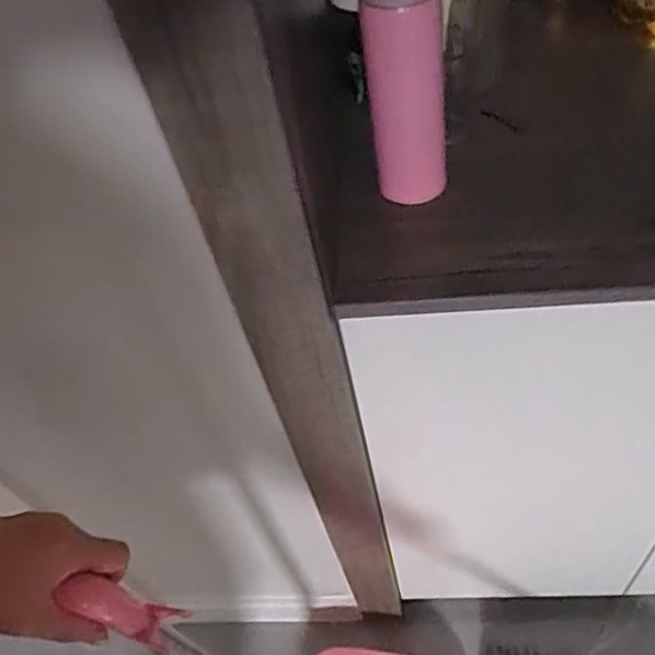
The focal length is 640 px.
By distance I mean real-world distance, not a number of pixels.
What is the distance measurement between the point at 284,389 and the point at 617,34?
21.27 inches

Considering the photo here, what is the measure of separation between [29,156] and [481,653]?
1097 mm

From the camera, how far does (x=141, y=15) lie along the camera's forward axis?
1.718 feet

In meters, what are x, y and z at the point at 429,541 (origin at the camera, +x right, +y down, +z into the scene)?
(0.150, 0.308, 0.924)

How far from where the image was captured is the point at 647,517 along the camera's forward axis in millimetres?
835

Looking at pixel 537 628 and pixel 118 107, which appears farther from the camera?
pixel 537 628

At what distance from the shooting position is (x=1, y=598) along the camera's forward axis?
407 millimetres

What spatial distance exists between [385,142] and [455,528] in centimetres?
58.5

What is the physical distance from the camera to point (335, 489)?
0.74 metres

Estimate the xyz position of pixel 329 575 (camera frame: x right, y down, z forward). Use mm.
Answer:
(5, 409, 1071)

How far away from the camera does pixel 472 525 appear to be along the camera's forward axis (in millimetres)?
892

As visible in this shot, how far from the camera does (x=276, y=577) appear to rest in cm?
109.3

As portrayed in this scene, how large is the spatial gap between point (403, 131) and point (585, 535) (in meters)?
0.64

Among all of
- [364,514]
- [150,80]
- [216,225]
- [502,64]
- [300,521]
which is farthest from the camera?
[300,521]

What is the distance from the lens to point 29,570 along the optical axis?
0.41 m

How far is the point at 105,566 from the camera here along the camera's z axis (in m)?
0.43

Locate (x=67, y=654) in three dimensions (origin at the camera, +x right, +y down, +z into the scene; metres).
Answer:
(-0.490, 0.619, 1.265)

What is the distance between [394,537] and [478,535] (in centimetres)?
11.8

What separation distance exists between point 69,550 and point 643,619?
100.6cm

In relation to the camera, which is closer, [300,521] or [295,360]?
[295,360]

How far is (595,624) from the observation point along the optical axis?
1.09 metres

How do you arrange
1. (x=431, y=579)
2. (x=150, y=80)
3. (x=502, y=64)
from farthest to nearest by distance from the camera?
1. (x=431, y=579)
2. (x=502, y=64)
3. (x=150, y=80)

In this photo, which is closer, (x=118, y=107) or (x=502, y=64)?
(x=118, y=107)
